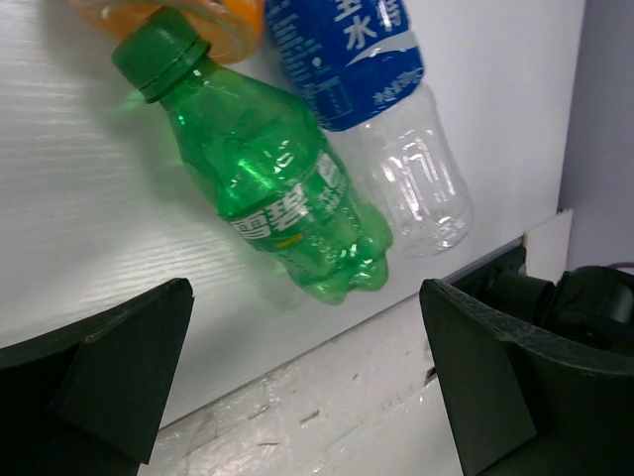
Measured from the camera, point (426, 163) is 8 inches away.
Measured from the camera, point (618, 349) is 12 inches away.
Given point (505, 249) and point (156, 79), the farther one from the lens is point (505, 249).
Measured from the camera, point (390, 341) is 13 inches away.
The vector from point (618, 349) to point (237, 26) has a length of 15 inches.
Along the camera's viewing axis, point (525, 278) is 16 inches out.
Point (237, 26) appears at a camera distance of 5 inches.
